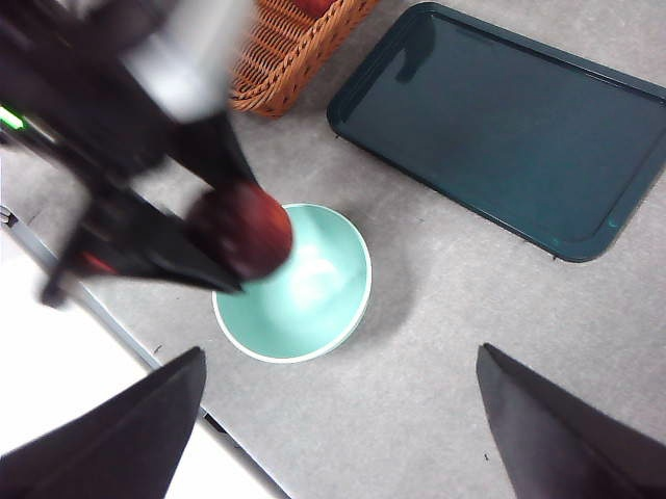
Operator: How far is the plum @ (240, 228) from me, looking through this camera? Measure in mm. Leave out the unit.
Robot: 225
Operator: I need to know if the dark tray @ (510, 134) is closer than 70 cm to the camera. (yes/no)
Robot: yes
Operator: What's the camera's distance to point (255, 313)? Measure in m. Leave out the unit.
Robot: 0.367
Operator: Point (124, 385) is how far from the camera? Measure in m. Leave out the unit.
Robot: 0.398
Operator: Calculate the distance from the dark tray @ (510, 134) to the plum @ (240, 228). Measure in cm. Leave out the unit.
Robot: 26.6
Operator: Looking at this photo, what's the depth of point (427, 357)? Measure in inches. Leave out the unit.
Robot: 13.7
